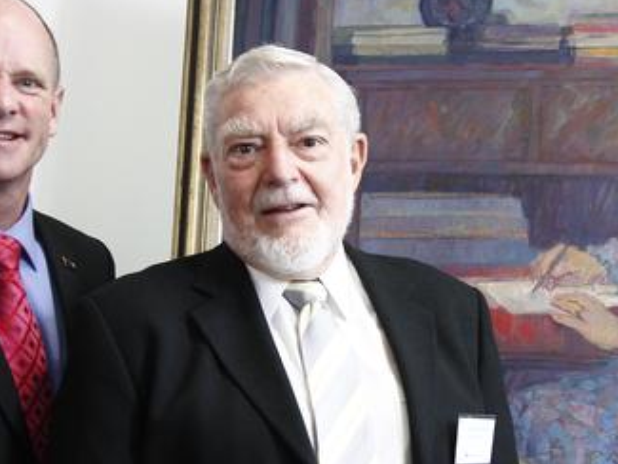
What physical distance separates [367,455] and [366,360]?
0.15 meters

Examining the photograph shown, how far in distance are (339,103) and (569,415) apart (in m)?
0.95

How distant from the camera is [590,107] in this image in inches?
90.0

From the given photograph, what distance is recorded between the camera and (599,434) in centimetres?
217

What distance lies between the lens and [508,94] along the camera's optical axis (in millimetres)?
2326

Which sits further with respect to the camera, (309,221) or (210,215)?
(210,215)

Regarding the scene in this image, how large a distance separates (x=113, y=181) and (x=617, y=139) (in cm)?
132

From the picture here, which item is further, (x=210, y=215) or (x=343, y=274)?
(x=210, y=215)

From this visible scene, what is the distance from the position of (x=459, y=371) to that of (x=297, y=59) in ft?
1.74

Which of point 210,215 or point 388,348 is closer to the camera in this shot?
point 388,348

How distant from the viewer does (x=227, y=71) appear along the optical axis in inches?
63.6

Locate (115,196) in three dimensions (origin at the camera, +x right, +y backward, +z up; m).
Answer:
(-0.52, -2.88, 0.09)

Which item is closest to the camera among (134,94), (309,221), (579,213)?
(309,221)

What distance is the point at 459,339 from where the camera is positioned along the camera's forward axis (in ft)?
5.47

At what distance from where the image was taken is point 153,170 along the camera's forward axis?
289 cm

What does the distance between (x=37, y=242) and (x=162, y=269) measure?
0.32m

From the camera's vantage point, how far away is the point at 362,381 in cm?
153

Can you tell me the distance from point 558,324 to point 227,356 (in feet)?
3.22

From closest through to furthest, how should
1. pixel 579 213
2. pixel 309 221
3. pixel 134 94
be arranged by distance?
pixel 309 221, pixel 579 213, pixel 134 94

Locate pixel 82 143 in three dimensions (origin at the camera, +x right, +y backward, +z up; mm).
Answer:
(-607, -2902, 236)

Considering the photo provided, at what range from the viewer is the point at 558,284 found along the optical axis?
7.39 ft

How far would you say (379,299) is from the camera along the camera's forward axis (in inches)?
64.1

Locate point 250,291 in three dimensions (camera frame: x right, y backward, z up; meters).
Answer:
(-0.09, -1.58, -0.09)
